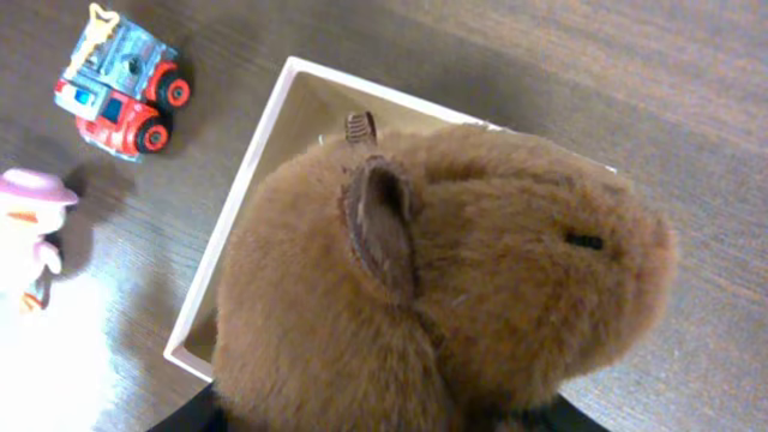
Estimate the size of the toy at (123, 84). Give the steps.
True size ≈ 9.9 cm
Edges: (95, 144), (148, 32)
Size in the image = √((148 - 95)² + (144 - 32)²) = 124 px
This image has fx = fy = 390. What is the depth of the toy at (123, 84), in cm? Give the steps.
Depth = focal length · true size / size in the image = 390 · 9.9 / 124 = 31.1 cm
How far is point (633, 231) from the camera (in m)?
0.07
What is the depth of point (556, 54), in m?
0.30
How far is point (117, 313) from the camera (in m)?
0.34
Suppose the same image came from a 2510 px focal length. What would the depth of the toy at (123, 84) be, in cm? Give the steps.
Depth = focal length · true size / size in the image = 2510 · 9.9 / 124 = 200.4 cm
